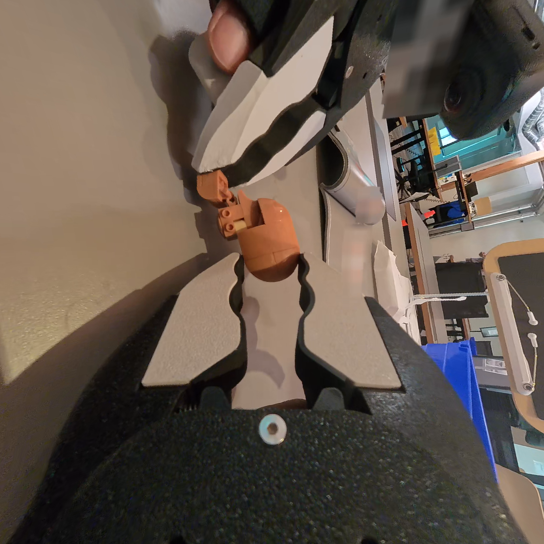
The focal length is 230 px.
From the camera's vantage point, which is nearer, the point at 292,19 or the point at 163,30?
the point at 292,19

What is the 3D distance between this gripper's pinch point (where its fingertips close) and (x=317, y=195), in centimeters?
16.3

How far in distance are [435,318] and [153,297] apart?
1980 millimetres

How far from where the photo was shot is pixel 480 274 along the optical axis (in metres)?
2.405

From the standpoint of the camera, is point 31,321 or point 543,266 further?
point 543,266

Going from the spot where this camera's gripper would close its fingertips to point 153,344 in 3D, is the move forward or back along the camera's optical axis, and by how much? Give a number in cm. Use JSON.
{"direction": "back", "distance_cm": 7.2}

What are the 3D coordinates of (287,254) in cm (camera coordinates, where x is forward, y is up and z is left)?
(12.5, 1.0, -0.8)

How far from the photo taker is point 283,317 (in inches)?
7.51

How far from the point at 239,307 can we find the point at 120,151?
0.100m

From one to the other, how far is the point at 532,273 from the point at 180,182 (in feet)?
2.032

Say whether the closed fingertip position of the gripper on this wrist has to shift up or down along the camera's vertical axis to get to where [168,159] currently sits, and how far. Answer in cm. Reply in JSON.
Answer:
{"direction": "up", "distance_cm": 5.7}

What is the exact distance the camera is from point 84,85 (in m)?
0.108

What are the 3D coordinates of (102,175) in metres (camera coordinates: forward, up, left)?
(0.108, 0.046, 0.080)

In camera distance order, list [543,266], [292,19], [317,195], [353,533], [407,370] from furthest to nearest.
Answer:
[543,266] → [317,195] → [292,19] → [407,370] → [353,533]

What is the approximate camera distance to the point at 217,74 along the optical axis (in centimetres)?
11.7

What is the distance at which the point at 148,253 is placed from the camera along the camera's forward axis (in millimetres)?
118

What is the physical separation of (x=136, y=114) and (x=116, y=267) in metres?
0.086

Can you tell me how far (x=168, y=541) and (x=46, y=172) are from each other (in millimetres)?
126

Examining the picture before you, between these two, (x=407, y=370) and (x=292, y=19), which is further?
(x=292, y=19)

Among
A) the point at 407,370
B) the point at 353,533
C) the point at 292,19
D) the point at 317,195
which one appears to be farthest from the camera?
the point at 317,195

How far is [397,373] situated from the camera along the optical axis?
6.6 centimetres

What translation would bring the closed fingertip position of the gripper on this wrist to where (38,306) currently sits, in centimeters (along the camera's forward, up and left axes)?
(-5.8, -2.3, 8.7)

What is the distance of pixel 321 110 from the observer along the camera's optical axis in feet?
0.485

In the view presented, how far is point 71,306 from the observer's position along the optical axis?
0.303ft

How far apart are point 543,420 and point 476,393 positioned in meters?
0.176

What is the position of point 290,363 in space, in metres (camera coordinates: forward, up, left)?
(0.188, -0.075, -0.016)

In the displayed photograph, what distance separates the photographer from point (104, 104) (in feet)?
0.373
